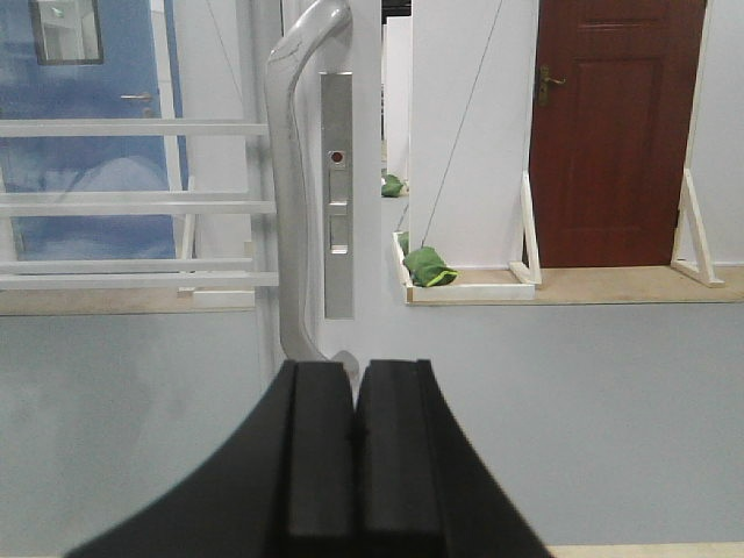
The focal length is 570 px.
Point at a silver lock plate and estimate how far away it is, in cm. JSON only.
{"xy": [337, 192], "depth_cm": 48.4}
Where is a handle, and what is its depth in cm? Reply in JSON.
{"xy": [292, 176], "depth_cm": 46.3}
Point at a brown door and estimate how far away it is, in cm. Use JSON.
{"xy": [612, 127], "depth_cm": 299.6}
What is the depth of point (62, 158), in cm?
49.8
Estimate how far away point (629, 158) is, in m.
3.030
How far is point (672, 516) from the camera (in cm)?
138.1
